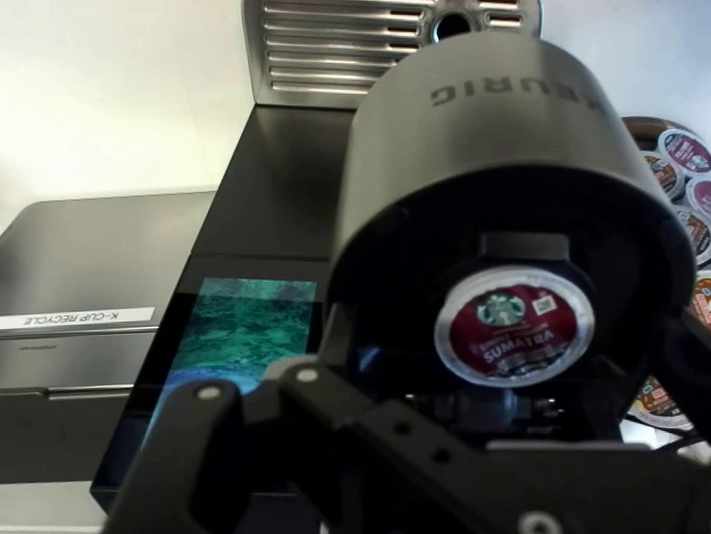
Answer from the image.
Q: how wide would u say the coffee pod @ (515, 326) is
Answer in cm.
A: 5.0 centimetres.
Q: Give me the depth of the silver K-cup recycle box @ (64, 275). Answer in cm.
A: 42.4 centimetres.
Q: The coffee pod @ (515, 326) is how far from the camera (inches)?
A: 6.7 inches.
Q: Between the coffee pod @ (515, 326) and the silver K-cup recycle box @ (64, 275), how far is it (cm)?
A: 39.2 centimetres.
